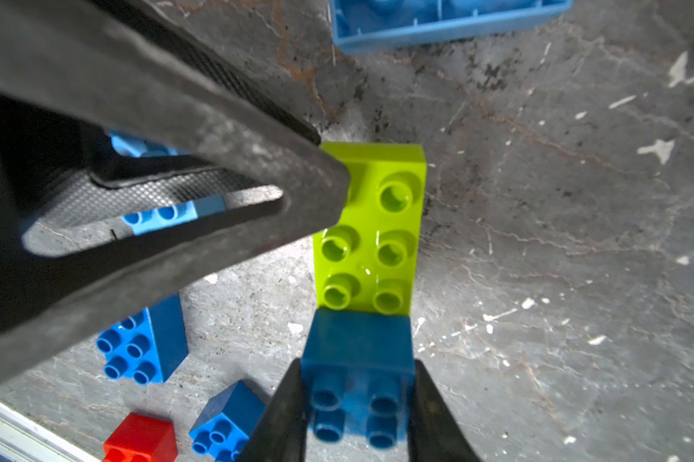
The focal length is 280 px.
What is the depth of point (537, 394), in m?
0.144
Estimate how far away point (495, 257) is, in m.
0.123
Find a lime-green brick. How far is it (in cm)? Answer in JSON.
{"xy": [366, 251], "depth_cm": 8.7}
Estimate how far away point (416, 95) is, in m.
0.107
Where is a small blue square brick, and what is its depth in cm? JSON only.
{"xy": [358, 366], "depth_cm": 7.8}
